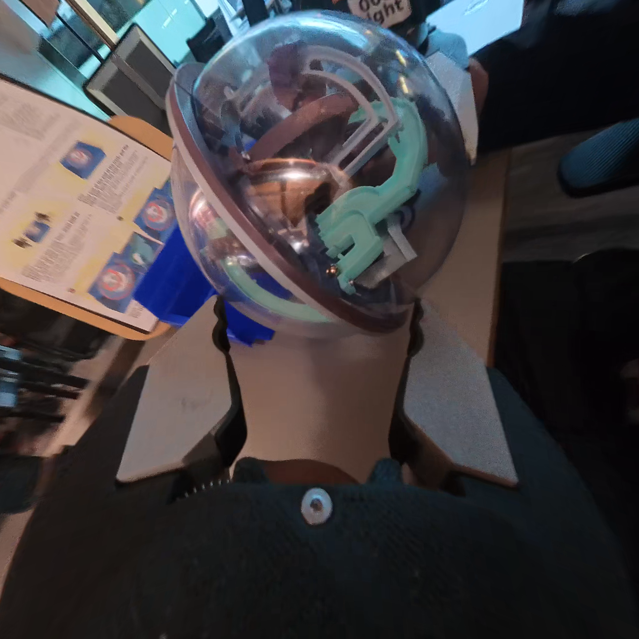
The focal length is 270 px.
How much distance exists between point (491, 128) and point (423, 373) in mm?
308

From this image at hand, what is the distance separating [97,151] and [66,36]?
6.938 m

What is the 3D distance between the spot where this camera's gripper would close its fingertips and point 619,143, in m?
0.371

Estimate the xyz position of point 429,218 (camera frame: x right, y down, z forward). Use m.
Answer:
(0.043, -0.040, 0.106)

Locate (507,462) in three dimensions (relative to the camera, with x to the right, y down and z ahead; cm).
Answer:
(4.3, 3.2, 6.1)

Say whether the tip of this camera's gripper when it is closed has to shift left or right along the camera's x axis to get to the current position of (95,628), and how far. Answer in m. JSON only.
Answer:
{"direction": "left", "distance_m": 0.031}

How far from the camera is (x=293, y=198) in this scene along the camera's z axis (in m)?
0.091

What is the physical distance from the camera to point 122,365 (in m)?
0.548

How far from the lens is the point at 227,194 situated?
0.083 m

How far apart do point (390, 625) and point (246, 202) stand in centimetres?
10.1

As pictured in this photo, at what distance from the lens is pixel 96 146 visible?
16.81 inches

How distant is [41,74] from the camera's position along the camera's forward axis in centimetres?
449.3

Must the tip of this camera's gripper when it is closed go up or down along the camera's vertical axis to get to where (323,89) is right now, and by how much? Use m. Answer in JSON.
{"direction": "up", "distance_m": 0.067}

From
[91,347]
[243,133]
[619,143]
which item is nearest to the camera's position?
[243,133]

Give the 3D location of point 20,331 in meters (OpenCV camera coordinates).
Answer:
(-1.816, 0.072, 1.628)

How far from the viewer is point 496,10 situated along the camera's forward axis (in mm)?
392

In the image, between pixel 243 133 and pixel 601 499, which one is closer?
pixel 243 133

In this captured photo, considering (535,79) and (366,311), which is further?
(535,79)

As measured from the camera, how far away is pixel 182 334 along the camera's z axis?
0.100m

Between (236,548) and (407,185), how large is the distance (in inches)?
4.02

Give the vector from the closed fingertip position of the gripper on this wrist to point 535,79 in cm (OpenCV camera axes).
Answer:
(19.4, -20.0, 8.8)

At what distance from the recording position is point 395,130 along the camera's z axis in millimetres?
92

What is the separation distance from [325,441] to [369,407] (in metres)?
0.049

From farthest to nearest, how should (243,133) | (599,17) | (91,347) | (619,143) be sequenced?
(91,347), (619,143), (599,17), (243,133)

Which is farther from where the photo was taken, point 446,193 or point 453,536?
point 446,193

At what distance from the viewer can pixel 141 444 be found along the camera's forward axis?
64mm

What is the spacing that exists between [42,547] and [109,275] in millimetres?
463
